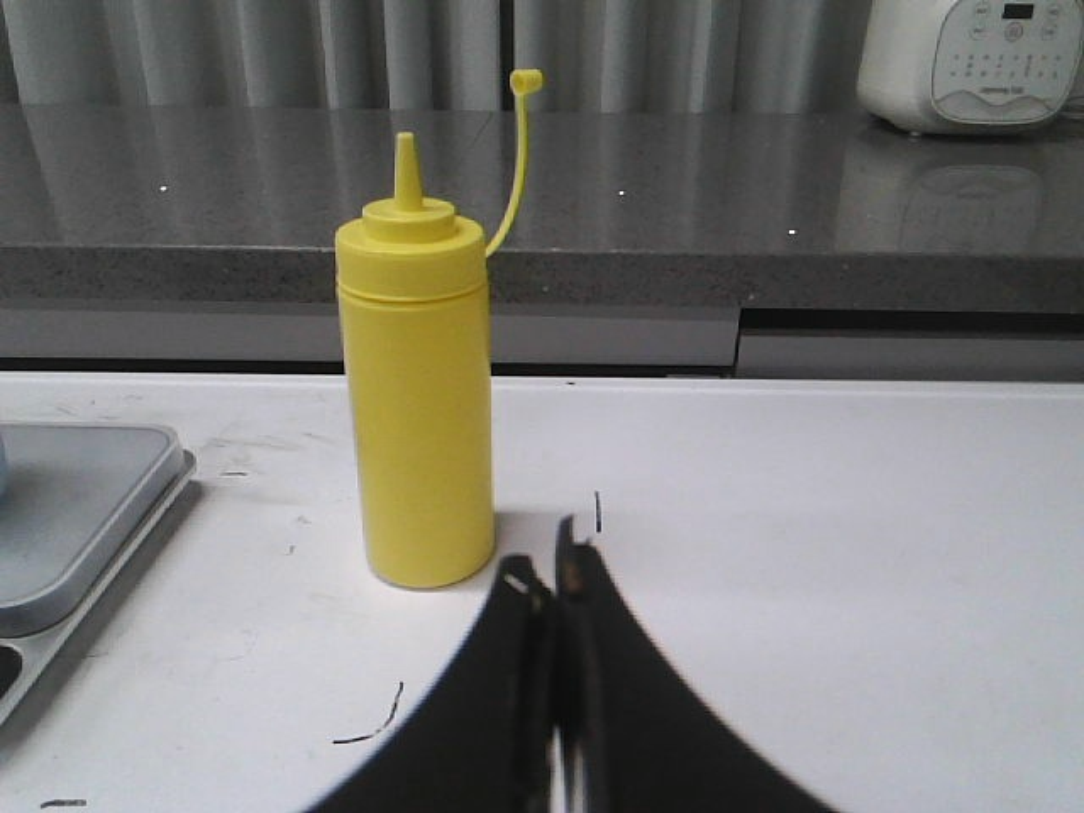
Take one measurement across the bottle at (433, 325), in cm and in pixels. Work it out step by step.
Actual size ≈ 6.2 cm
Edges: (339, 316), (489, 331)
Apparent size = √((489 - 339)² + (331 - 316)²) = 151 px
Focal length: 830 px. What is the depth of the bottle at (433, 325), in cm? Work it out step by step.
Depth = focal length × actual size / apparent size = 830 × 6.2 / 151 = 34.1 cm
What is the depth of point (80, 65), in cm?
113.3
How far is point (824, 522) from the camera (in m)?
0.443
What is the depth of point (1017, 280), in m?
0.553
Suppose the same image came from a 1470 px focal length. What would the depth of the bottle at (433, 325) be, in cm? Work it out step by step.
Depth = focal length × actual size / apparent size = 1470 × 6.2 / 151 = 60.4 cm
